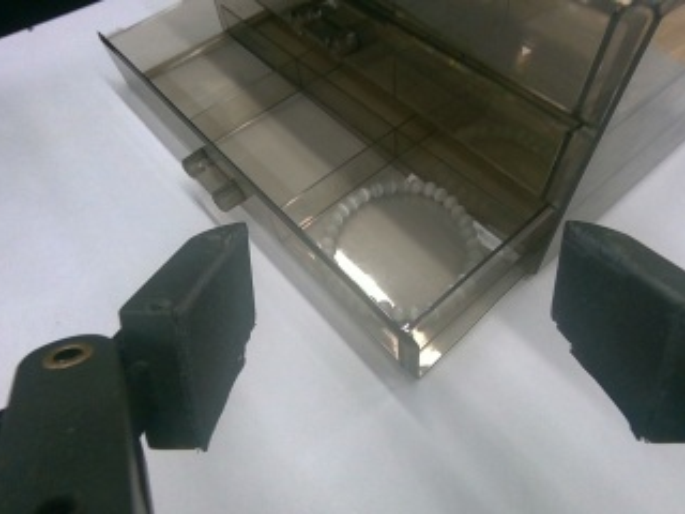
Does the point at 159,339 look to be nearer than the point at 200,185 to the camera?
Yes

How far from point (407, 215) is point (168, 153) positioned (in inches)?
4.84

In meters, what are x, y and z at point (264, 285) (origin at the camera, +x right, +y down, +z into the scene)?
(-0.030, 0.011, 0.184)

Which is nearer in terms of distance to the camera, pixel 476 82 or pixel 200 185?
pixel 476 82

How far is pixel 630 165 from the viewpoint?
0.16 m

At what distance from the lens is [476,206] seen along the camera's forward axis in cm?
18.9

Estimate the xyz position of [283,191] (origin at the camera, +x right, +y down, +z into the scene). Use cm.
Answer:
(-2.6, -2.9, 20.9)

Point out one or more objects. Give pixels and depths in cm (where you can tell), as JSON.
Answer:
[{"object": "small handle", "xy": [212, 183], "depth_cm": 19.6}, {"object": "white bead bracelet", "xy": [422, 187]}]

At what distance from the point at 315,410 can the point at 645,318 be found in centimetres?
10.9

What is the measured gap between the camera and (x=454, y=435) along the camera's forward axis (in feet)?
0.48

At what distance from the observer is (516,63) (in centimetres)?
12.6

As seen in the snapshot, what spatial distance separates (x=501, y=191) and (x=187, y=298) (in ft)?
0.47

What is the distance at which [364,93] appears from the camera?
200 millimetres

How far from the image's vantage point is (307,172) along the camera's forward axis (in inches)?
8.43

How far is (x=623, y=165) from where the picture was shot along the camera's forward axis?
155 millimetres

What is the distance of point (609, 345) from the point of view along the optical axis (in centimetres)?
8.2

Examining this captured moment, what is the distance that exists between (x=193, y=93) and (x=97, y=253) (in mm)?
104
